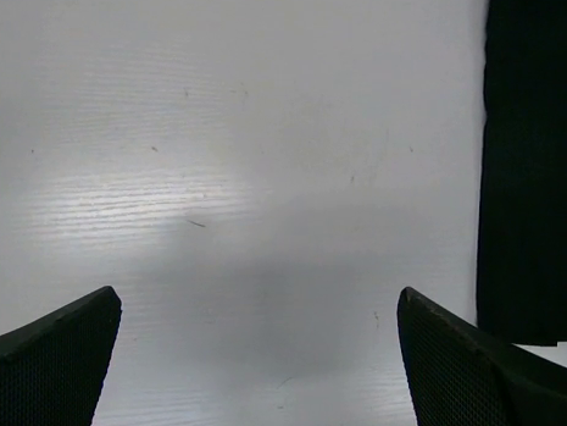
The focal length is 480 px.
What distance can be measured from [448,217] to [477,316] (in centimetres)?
8.0

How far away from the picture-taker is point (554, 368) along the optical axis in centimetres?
8.3

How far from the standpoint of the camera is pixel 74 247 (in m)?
0.310

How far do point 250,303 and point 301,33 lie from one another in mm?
192

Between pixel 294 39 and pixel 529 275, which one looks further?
pixel 529 275

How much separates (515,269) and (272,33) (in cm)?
25.0

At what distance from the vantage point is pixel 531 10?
1.228 feet

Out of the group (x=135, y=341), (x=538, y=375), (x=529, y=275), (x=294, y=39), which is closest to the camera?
(x=538, y=375)

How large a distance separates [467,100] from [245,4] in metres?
0.177

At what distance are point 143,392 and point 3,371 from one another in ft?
0.830

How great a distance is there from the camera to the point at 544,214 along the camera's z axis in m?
0.371

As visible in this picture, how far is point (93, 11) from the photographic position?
316 millimetres

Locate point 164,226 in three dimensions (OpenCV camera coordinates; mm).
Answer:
(-81, 9, 321)

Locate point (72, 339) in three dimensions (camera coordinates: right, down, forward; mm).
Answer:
(-51, 30, 112)

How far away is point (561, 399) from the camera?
0.063 metres

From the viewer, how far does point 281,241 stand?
336 millimetres

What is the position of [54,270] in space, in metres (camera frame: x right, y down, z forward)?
(-0.150, 0.037, 0.307)

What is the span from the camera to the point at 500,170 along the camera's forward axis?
36.6 centimetres

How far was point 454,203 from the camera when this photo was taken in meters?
0.362

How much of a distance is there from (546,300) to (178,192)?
291mm

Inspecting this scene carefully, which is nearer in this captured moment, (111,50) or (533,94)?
(111,50)

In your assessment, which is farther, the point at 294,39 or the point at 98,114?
the point at 294,39

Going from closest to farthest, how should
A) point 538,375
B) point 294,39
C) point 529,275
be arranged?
point 538,375 < point 294,39 < point 529,275
